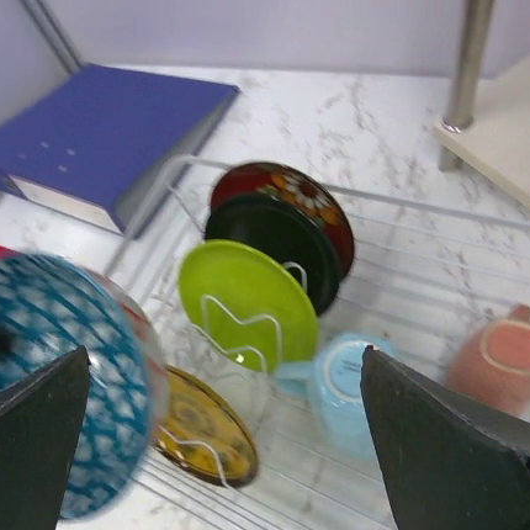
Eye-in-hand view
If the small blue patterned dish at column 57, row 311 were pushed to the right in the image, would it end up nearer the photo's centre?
Yes
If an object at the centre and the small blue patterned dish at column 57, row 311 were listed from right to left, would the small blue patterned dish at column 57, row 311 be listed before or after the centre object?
After
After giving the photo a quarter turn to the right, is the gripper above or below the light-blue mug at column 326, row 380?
Above
